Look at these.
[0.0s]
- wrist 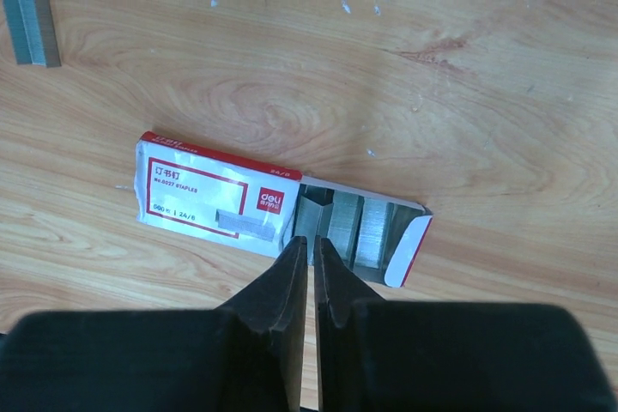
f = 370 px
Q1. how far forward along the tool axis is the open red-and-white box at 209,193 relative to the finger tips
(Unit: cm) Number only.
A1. 2.0

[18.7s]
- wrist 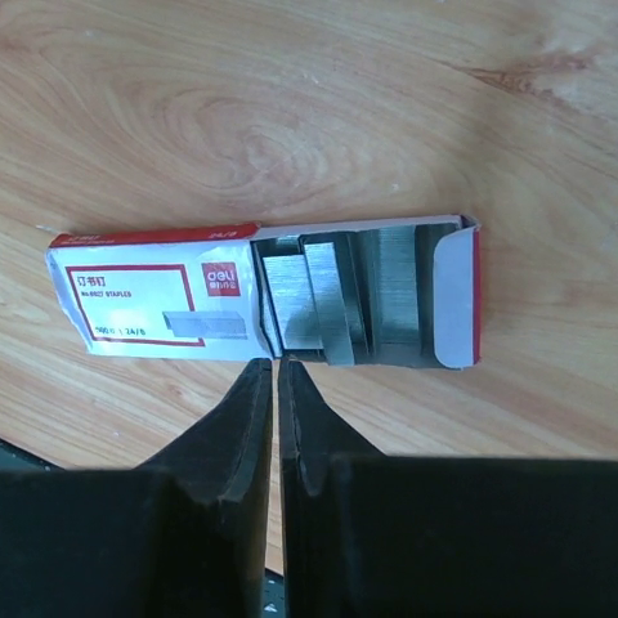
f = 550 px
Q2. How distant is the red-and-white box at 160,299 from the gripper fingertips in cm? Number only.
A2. 3.6

